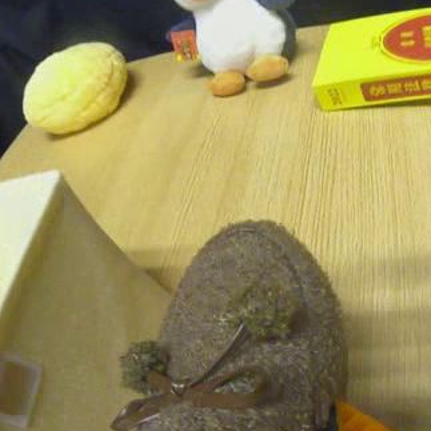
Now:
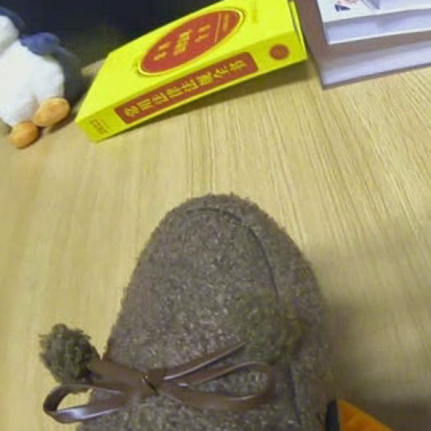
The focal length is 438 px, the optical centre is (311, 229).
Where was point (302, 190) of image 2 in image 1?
out of view
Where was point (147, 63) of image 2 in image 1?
[392, 47]
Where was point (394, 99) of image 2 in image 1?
out of view
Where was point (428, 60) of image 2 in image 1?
out of view
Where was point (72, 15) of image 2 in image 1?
out of view
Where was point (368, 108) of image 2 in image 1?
out of view
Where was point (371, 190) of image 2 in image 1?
out of view
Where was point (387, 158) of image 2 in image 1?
out of view
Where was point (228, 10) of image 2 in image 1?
out of view
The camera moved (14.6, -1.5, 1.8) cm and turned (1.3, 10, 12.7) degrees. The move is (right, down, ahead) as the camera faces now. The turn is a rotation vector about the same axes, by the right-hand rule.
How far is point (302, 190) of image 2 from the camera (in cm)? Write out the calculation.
Same point in image 1: out of view, so can't triangulate
Depth by eye ~ 33.3 cm
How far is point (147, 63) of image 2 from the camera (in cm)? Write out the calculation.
Same point in image 1: (392, 47)
Lens distortion: too large to triangulate
Depth by eye ~ 43.7 cm
